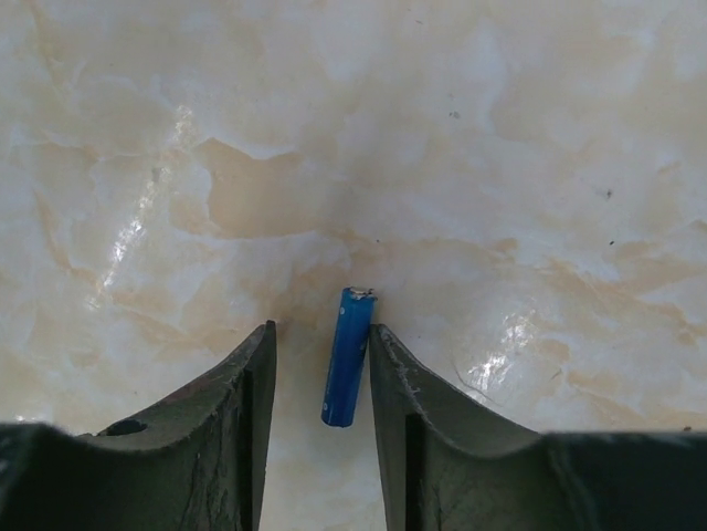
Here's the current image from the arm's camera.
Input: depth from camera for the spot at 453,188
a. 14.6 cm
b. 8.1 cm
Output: a.
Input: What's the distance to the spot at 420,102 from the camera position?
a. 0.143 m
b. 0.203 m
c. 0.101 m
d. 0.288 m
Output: a.
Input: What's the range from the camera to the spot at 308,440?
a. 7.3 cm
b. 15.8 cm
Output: b.
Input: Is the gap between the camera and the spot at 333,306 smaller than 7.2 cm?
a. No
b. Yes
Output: a.
